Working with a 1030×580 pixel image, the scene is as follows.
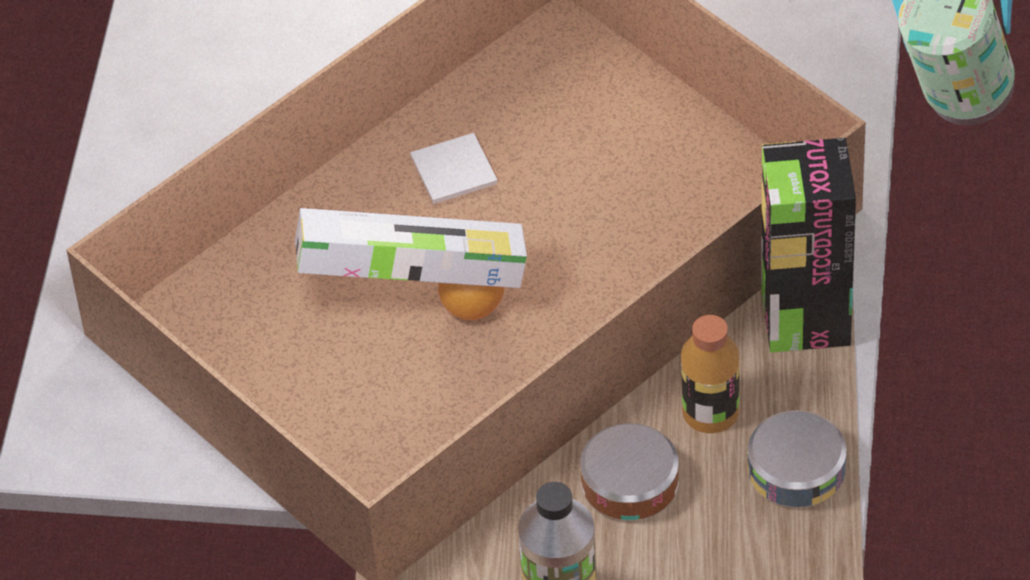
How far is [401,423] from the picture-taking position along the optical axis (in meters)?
3.33

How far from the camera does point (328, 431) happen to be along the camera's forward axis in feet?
10.93

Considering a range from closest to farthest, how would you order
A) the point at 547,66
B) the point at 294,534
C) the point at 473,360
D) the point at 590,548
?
the point at 590,548 → the point at 473,360 → the point at 547,66 → the point at 294,534

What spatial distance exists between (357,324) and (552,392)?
0.24 m

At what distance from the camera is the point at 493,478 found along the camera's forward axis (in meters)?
3.25

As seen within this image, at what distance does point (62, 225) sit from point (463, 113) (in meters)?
0.39

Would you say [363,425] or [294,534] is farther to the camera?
[294,534]

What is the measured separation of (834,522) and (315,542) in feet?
3.02

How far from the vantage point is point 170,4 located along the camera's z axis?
144.76 inches

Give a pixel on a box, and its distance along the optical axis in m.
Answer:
[808, 243], 3.253 m

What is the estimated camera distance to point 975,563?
396.8cm

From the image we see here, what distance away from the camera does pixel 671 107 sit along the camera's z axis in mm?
3555

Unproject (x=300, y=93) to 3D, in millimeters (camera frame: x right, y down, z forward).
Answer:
(-196, -179, 3437)

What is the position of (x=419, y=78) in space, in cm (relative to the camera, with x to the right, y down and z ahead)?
(-9.0, -20.0, 356.4)

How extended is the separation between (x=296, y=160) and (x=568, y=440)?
398mm

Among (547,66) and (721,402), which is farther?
(547,66)

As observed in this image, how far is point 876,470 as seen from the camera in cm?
405.1

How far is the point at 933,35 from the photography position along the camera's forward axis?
3.35m
